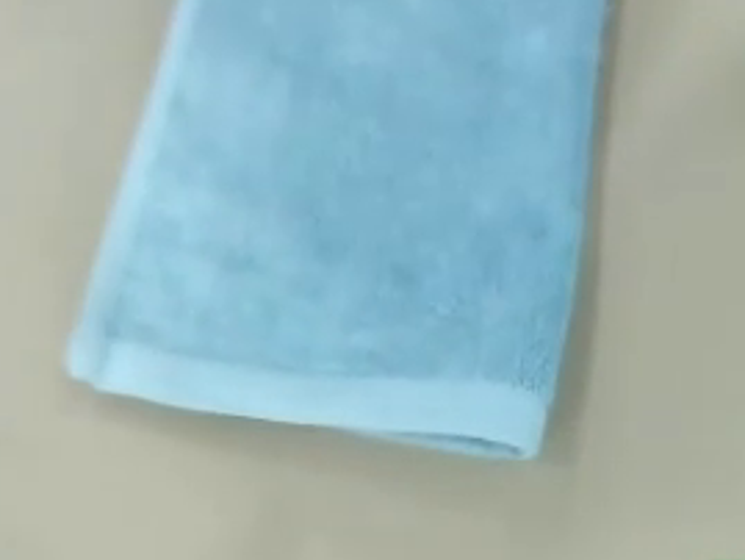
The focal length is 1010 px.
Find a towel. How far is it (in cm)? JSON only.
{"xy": [344, 237], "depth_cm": 35.5}
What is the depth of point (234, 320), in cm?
34.9
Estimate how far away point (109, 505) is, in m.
0.333
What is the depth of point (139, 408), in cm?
34.3
